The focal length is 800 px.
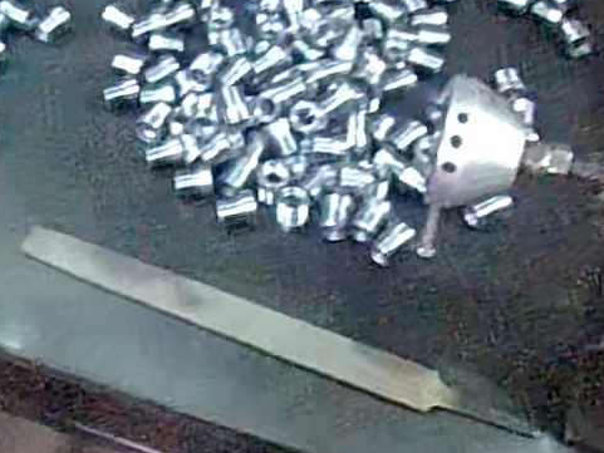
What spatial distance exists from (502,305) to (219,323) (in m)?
0.160

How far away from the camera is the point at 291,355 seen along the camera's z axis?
1.461 feet

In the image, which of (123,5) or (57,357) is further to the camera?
(123,5)

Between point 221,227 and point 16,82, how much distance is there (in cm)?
19.0

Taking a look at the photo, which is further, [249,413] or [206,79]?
[206,79]

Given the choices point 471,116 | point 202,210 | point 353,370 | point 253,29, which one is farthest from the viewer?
point 253,29

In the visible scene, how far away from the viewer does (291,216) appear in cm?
48.7

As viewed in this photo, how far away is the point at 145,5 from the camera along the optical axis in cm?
58.5

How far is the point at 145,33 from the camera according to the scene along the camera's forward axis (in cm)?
56.3

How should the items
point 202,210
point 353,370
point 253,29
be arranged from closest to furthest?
point 353,370, point 202,210, point 253,29

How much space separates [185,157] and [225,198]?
3.9cm

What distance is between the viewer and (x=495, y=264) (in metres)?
0.465

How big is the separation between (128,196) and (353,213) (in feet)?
0.466

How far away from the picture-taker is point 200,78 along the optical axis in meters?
0.527

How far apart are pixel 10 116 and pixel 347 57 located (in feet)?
0.758

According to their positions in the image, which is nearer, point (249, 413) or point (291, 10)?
point (249, 413)

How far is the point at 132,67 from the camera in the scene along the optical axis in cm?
54.4

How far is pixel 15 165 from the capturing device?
506 millimetres

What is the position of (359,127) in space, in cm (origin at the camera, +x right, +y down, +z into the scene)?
(3.5, -6.3, 50.6)

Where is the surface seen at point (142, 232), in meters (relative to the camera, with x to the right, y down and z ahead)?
(-0.100, 0.003, 0.483)

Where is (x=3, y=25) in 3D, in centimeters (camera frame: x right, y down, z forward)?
(-22.0, -14.7, 55.8)

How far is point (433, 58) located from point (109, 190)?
0.801ft

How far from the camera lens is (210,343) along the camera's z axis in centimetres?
45.2
